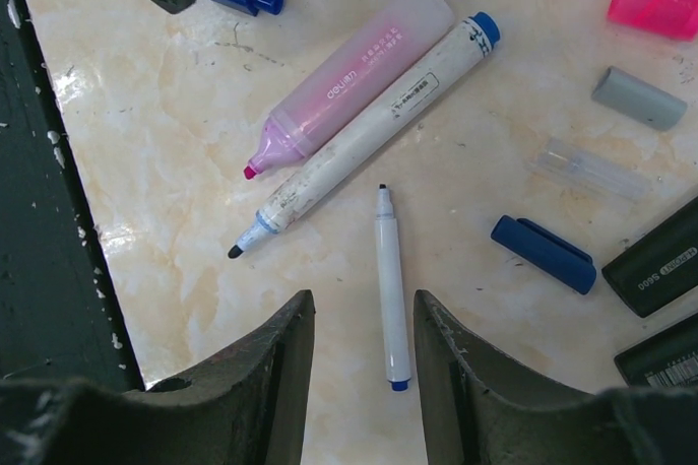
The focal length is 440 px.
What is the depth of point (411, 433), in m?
0.190
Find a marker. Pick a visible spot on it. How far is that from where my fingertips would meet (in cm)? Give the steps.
Where the fingertips would meet: at (364, 301), depth: about 14.9 cm
Marker: at (466, 44), depth: about 16.1 cm
Forward = object depth - fingertip depth = 16.1 - 14.9 = 1.2 cm
Right of the fingertips: about 3.7 cm
Down from the fingertips: about -9.3 cm
Total distance = sqrt(forward^2 + right^2 + down^2) = sqrt(1.2^2 + 3.7^2 + (-9.3)^2) = 10.1 cm
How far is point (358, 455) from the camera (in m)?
0.194
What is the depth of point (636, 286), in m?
0.161
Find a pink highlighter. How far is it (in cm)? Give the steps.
Position in the image: (401, 34)
Opposite edges: (322, 64), (363, 109)
Size in pixels = sqrt((363 - 322)^2 + (109 - 64)^2) = 61 px
Real size: about 2.3 cm
Distance = focal length * real size / size in pixels = 440 * 2.3 / 61 = 16.6 cm
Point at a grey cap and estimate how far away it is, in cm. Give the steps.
Position in the image: (625, 94)
Opposite edges: (600, 81), (678, 120)
Size in pixels = sqrt((678 - 600)^2 + (120 - 81)^2) = 87 px
Real size: about 3.1 cm
Distance = focal length * real size / size in pixels = 440 * 3.1 / 87 = 15.7 cm
